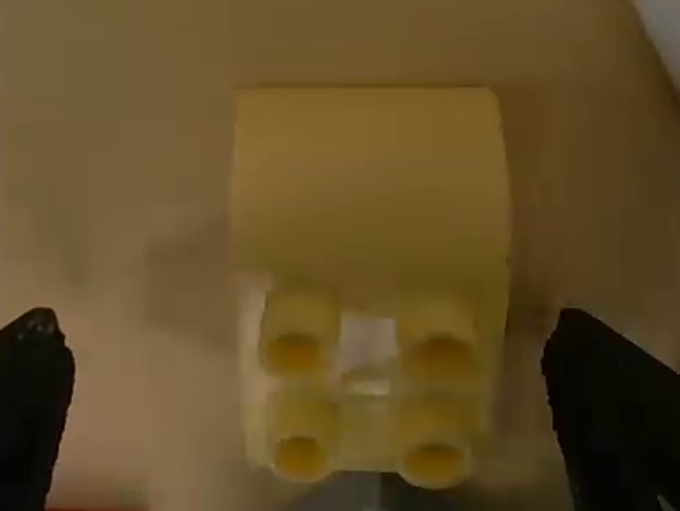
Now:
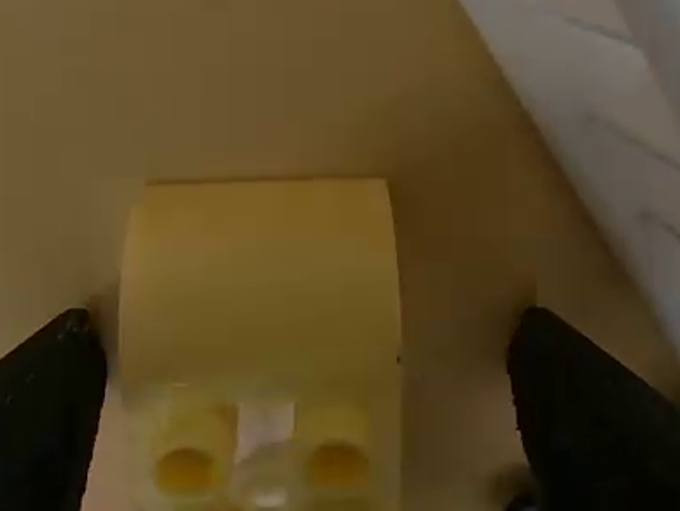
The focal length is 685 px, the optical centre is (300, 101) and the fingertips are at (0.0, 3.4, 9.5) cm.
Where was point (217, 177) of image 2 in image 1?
[315, 81]
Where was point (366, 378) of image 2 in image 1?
[470, 280]
